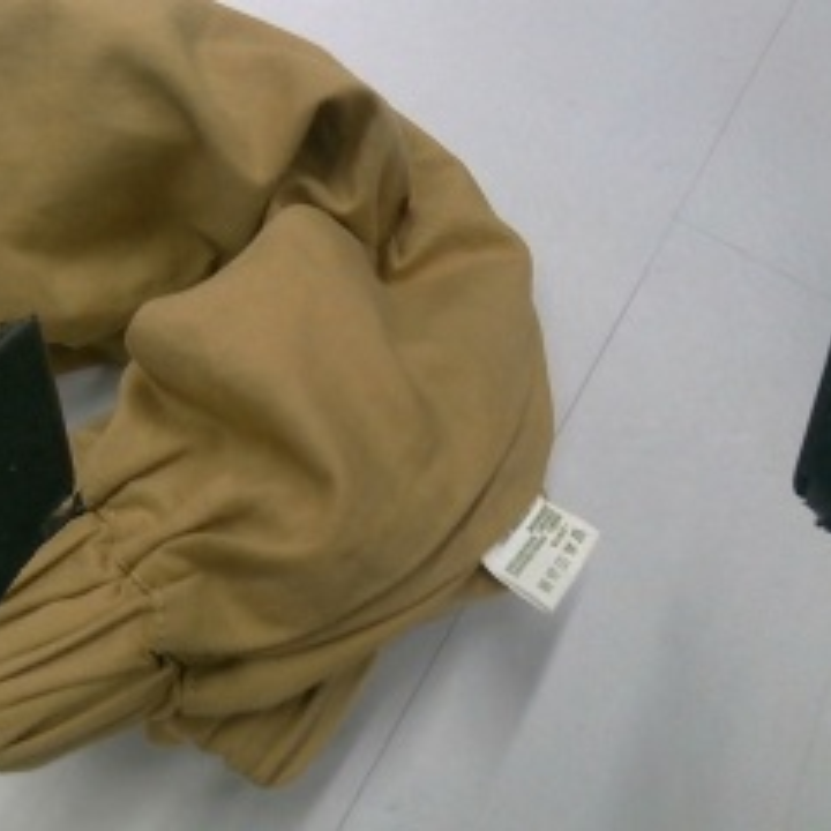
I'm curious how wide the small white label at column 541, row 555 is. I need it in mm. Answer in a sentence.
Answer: Measured across, the small white label at column 541, row 555 comes to 16 mm.
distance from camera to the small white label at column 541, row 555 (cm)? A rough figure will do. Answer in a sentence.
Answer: The distance between the lens and the small white label at column 541, row 555 is 16 cm.
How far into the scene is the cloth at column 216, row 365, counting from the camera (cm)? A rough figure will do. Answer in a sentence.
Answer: The cloth at column 216, row 365 lies at roughly 15 cm from the camera.
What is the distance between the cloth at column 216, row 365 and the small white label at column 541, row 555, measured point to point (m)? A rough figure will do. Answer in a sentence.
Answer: A string stretched from the cloth at column 216, row 365 to the small white label at column 541, row 555 would measure 0.08 m.
